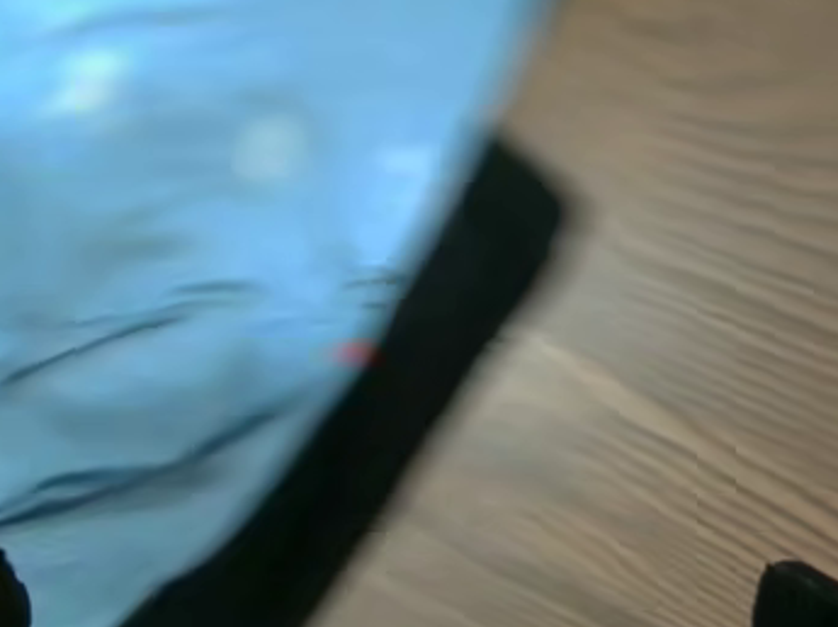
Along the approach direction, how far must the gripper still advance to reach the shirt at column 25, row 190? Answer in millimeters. Roughly 156 mm ahead of the tips.
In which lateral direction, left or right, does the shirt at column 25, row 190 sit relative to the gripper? My answer: left.
